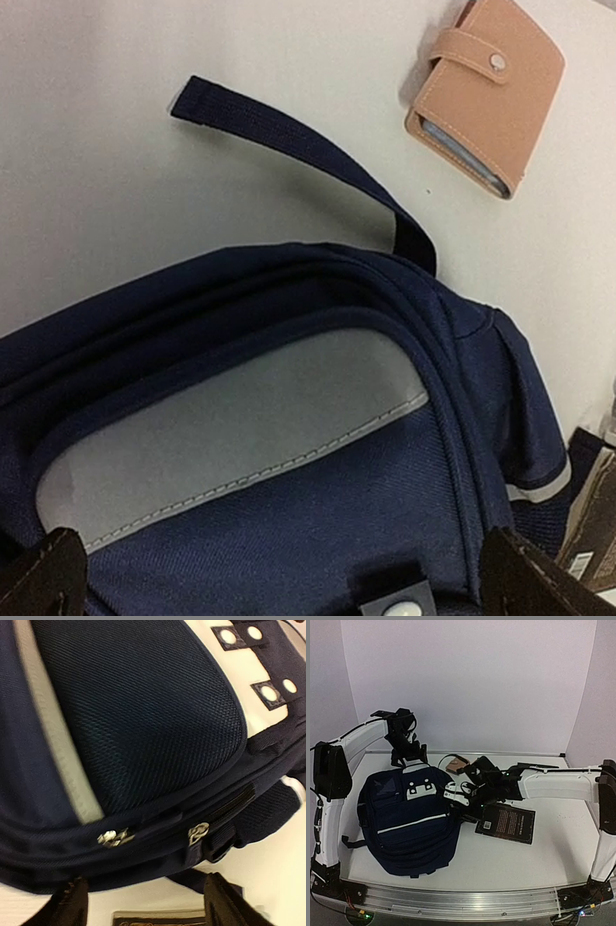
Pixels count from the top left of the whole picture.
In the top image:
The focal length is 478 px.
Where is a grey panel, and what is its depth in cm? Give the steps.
Location: (230, 437)
Edges: (201, 382), (246, 487)
Apparent size = √((246 − 201)² + (487 − 382)²) = 114 px
True size ≈ 3.1 cm
Distance from the camera = focal length × true size / apparent size = 478 × 3.1 / 114 = 13.0 cm
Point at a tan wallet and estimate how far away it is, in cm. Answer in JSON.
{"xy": [486, 86], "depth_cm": 21.9}
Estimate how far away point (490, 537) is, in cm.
9.0
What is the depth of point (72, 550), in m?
0.085
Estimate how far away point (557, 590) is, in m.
0.063
